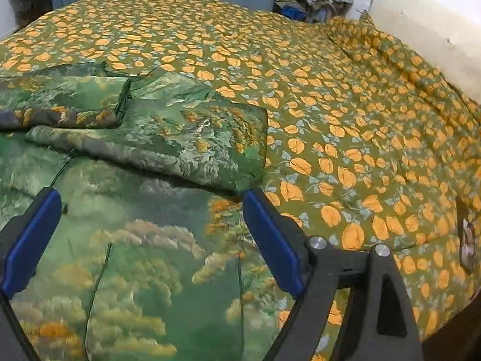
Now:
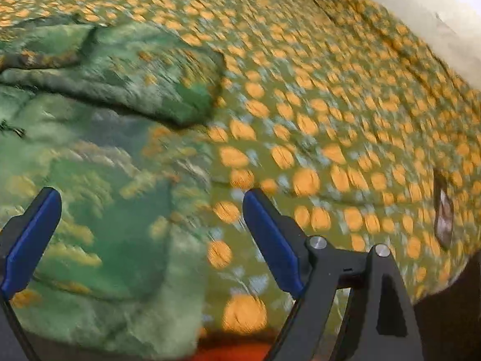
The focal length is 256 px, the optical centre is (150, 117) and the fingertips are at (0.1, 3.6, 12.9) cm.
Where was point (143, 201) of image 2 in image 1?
[215, 285]
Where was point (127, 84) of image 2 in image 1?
[179, 152]
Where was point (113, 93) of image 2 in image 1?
[165, 163]
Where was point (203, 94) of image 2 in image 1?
[257, 160]
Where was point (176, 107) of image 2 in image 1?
[234, 177]
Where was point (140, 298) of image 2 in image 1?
out of view
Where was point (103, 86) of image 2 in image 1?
[153, 155]
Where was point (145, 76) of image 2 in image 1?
[196, 141]
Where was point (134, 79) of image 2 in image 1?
[184, 145]
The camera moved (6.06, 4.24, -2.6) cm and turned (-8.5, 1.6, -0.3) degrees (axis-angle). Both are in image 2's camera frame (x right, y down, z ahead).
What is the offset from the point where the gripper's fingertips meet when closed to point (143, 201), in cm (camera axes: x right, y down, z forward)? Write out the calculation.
Match in image 1: (215, 285)
Lens distortion: too large to triangulate
Depth by eye ≈ 24.6 cm
Right of the camera ≈ -0.7 cm
Down from the camera ≈ 8.4 cm
Offset = (right, down, depth) - fingertips = (-0.7, 8.4, 24.6) - (0.1, 3.6, 12.9) = (-0.8, 4.8, 11.7) cm
Between the fingers? no
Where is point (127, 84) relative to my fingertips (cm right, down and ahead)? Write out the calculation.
Match in image 1: (179, 152)
Lens distortion: small
With the camera's turn undone = (179, 152) rotated by (8.5, -1.6, 0.3) degrees = (171, 114)
Shift in x = 171 - 127 = 44 px
Pixels from centre = 171 - 150 = 21 px
Depth = (focal length · move right - pixels from centre · move ahead) / shift = (256 · 6.06 - 21 · (-2.6)) / 44 = (1551.36 - (-54.6)) / 44 = 1605.96 / 44 = 36.5 cm
Right of the camera = (x - centre x) · depth / focal length = (127 - 150) · 36.5 / 256 = -3.3 cm
Down from the camera = (y - centre y) · depth / focal length = (84 - 117) · 36.5 / 256 = -4.7 cm
Offset = (right, down, depth) - fingertips = (-3.3, -4.7, 36.5) - (0.1, 3.6, 12.9) = (-3.4, -8.3, 23.6) cm
Between the fingers? no
